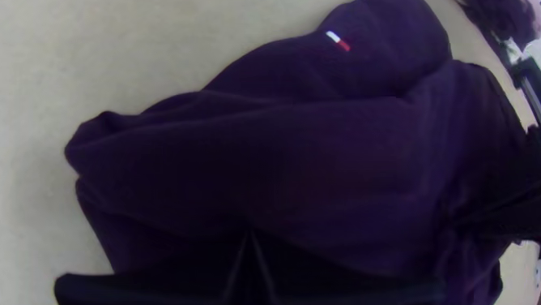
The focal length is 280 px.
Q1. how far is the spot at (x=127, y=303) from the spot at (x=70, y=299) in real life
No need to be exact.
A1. approx. 11 mm

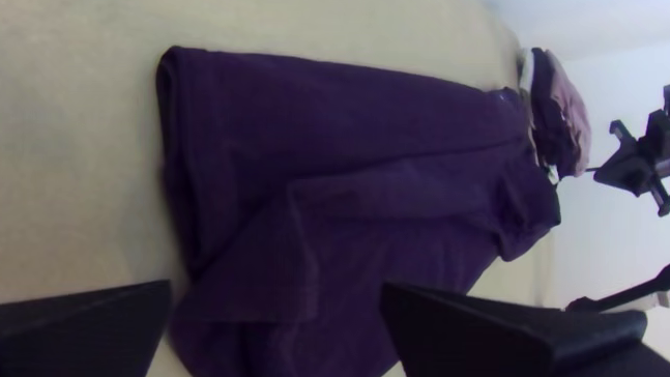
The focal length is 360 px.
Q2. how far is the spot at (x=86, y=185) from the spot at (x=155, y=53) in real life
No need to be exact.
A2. approx. 74 mm

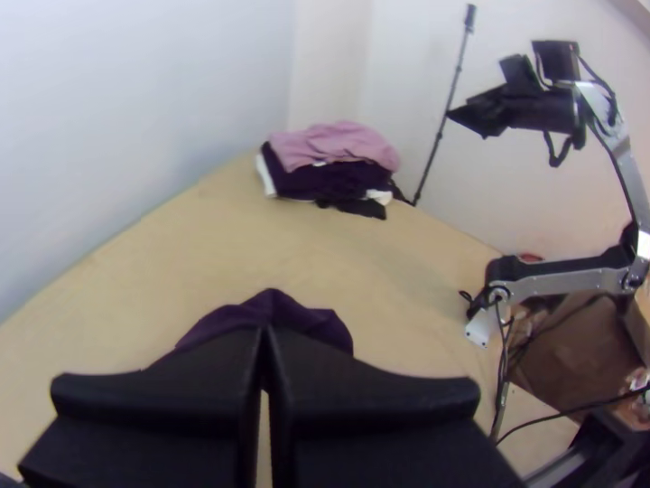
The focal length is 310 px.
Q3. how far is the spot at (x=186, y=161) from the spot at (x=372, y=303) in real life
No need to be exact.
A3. approx. 547 mm

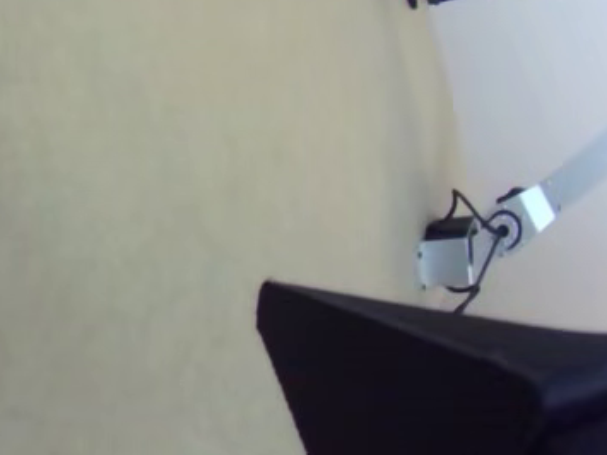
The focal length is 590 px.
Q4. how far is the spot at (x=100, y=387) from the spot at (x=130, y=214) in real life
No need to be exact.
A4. approx. 84 mm

